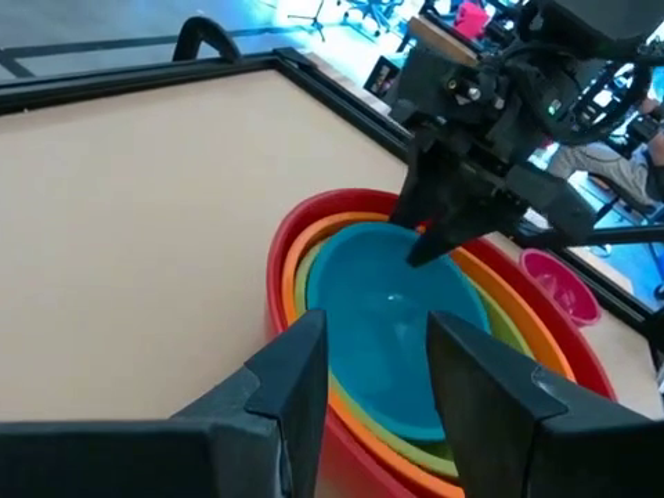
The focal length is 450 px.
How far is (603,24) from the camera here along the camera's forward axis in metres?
0.225

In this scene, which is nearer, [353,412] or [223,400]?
[223,400]

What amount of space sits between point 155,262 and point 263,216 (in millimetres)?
138

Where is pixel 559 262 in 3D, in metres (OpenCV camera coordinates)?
(0.323, 0.019, 0.630)

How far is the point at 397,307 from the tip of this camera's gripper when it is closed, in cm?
22.9

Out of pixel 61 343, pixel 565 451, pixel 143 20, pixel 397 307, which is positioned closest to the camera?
pixel 565 451

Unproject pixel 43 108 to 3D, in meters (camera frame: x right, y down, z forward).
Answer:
(-0.277, -0.135, 0.429)

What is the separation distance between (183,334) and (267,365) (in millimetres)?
266

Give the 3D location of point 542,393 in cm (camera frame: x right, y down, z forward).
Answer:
(3.1, 2.1, 6.5)

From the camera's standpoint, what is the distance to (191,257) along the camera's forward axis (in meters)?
0.378

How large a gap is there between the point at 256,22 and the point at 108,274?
3.433 meters

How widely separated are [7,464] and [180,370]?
281 mm

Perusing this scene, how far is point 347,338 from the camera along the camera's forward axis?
301 millimetres

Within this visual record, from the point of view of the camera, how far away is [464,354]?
8.2cm

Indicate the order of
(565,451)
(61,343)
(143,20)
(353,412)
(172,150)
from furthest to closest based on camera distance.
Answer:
(143,20), (172,150), (61,343), (353,412), (565,451)

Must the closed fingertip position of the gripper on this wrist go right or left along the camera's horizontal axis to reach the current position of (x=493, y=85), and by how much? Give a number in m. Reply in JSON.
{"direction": "right", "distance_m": 0.081}

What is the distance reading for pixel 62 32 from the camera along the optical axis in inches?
83.22

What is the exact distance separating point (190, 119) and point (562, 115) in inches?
16.51

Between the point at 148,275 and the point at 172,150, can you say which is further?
the point at 172,150

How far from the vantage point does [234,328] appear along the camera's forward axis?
345mm

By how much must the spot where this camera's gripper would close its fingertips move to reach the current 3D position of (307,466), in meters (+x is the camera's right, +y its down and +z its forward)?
(-0.015, 0.019, -0.030)

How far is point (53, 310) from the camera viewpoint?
0.289 m

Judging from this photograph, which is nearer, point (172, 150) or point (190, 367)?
point (190, 367)

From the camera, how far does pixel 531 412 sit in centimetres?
6.0

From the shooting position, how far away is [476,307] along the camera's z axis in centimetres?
32.7

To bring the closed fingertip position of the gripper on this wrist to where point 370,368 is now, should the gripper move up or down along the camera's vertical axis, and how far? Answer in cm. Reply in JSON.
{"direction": "down", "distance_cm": 5.8}

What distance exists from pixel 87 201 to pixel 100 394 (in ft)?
0.581
